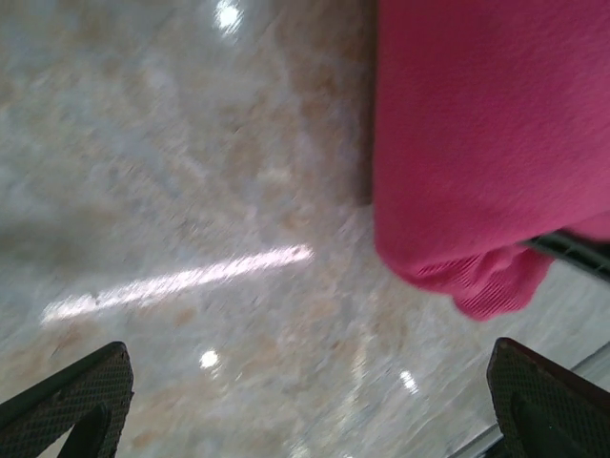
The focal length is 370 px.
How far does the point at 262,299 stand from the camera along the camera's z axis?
0.146 meters

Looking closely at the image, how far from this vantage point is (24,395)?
0.067 meters

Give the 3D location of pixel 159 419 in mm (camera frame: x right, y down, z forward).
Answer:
(-57, 74, 146)

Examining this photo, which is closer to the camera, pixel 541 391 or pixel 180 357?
pixel 541 391

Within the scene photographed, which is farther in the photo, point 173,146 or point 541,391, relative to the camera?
point 173,146

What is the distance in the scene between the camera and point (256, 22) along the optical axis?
3.98 inches

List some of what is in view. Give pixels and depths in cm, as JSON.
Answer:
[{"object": "long pants", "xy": [477, 143], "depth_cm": 9.7}]

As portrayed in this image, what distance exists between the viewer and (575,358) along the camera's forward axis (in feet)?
1.524

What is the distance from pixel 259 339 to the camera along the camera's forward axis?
155mm

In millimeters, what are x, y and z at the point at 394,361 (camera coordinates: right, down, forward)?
(54, 77, 223)

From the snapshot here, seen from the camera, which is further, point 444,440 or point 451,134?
point 444,440

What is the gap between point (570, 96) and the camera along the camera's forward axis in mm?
84

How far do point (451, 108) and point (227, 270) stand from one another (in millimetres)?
87

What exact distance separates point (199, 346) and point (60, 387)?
72 millimetres

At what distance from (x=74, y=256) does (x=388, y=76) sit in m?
0.102

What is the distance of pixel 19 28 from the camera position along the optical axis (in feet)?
0.255

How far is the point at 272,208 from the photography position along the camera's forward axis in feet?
0.428
